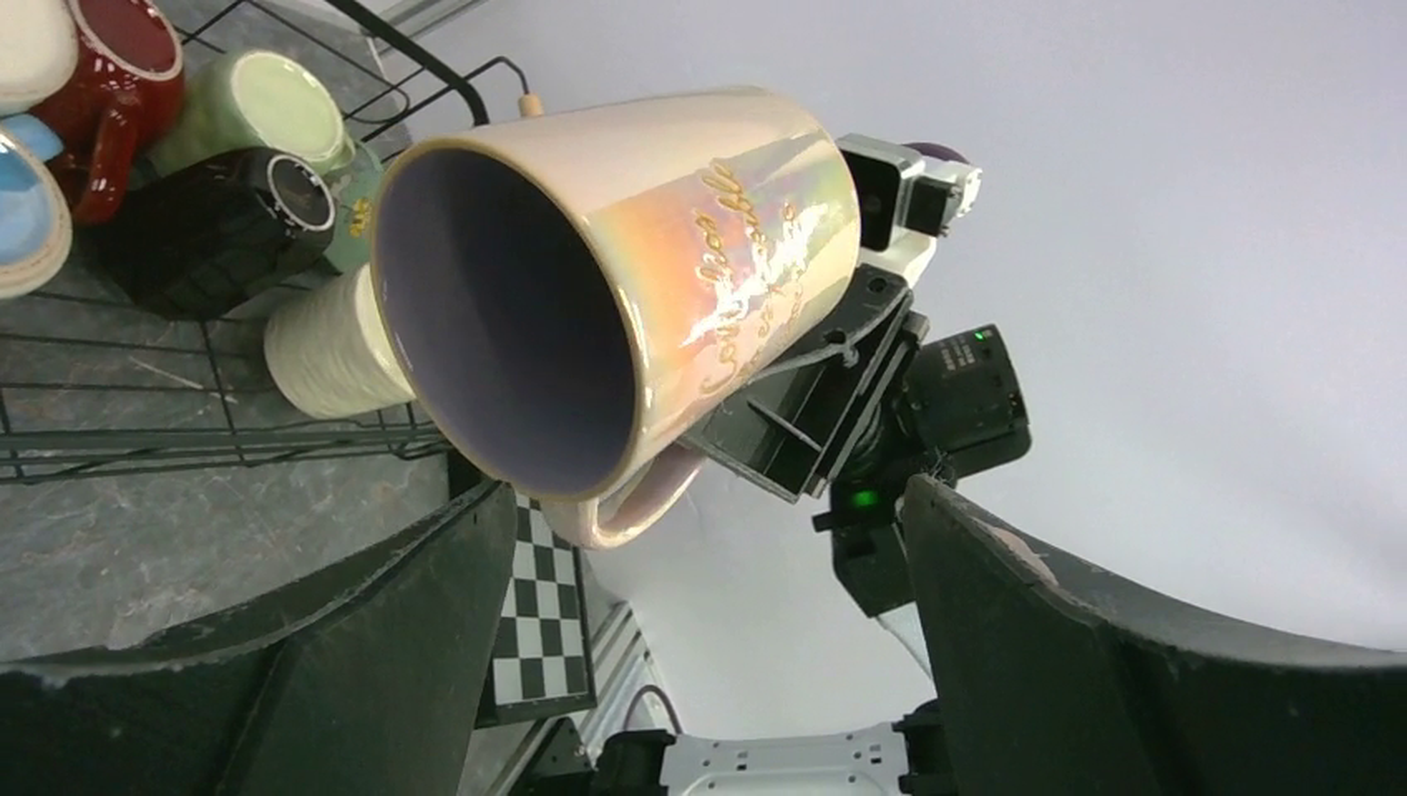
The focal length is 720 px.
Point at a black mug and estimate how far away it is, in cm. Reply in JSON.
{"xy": [221, 231], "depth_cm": 39.8}
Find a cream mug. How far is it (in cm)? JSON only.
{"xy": [618, 241], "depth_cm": 13.4}
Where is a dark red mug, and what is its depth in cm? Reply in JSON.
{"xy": [115, 108], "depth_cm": 37.3}
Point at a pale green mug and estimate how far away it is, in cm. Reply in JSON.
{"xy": [261, 103], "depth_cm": 43.6}
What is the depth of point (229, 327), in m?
0.491
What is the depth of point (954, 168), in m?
0.318
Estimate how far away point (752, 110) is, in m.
0.190
